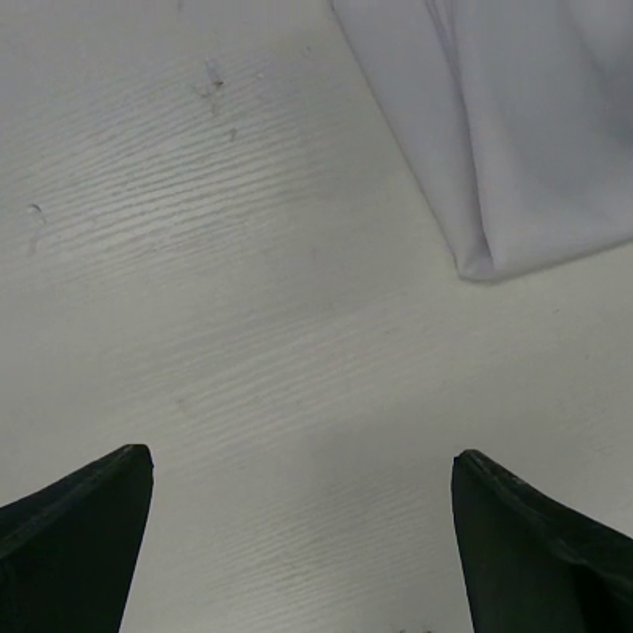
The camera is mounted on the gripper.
Prompt: the white cloth at pixel (565, 127) less than 20in from the end effector fingertips
Return a boolean.
Response: True

